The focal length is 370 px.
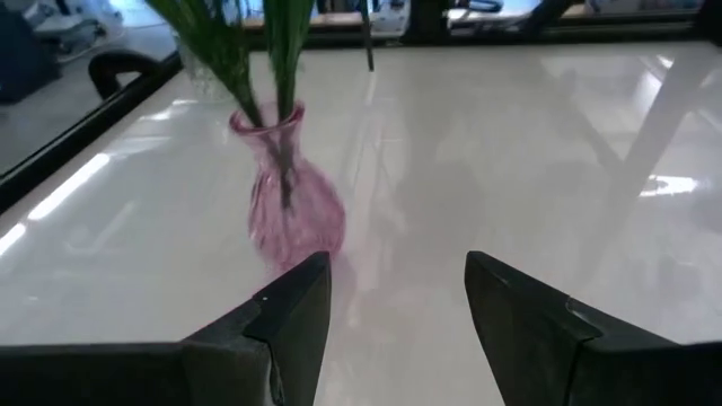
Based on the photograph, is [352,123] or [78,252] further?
[352,123]

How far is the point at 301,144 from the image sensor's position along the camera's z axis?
366 mm

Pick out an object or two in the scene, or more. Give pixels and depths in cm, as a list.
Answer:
- pink vase (287, 209): 20.6 cm

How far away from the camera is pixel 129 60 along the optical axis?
0.49m

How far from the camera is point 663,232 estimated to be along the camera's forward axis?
0.25m

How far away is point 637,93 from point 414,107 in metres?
0.24

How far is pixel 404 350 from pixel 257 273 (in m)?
0.11

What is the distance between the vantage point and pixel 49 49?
306.7cm

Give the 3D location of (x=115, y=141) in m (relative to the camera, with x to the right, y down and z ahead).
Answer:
(-0.278, -0.073, 0.404)

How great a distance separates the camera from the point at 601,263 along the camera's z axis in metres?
0.23

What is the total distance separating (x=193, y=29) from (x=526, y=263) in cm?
22.8

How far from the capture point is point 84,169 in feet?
1.20

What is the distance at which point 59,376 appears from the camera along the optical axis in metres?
0.04

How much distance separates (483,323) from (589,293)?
6.59 inches

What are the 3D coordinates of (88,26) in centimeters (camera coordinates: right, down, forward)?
(-260.3, -169.8, 340.6)

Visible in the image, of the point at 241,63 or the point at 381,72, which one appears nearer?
the point at 241,63

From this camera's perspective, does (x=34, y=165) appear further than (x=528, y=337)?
Yes

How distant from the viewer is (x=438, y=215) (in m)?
0.28
